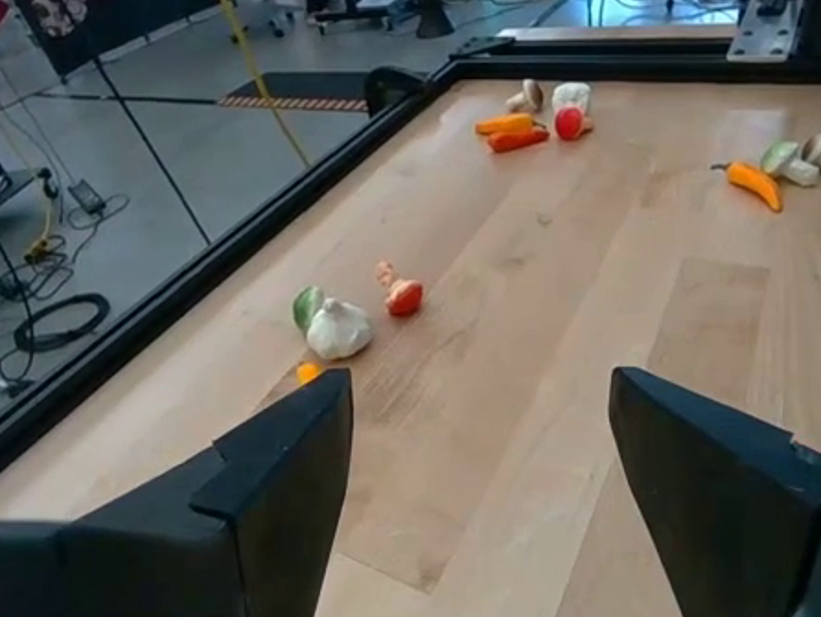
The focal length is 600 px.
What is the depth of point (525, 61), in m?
0.649
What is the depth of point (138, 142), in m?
3.260
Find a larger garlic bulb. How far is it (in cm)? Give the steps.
Pixel: (341, 328)
Edge pixels: (326, 358), (353, 306)
Size in the image = √((353 − 326)² + (358 − 306)²) = 59 px
Physical size ≈ 3.4 cm
Distance from the camera = focal length × physical size / size in the image = 600 × 3.4 / 59 = 34.6 cm
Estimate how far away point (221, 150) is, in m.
2.937
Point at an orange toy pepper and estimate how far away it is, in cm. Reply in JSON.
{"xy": [746, 175], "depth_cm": 40.8}
